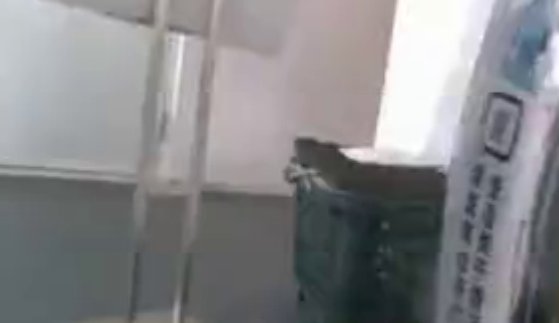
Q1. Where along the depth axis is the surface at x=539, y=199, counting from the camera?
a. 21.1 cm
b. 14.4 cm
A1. a.

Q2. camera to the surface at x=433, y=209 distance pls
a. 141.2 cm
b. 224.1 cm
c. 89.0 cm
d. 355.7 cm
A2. a.

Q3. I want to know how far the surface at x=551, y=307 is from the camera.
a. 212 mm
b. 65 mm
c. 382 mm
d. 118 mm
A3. a.

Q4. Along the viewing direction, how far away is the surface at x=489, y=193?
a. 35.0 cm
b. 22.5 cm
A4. b.

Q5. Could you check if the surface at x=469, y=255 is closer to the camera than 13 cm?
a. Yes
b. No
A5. b.

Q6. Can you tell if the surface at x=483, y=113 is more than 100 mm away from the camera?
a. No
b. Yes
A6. b.

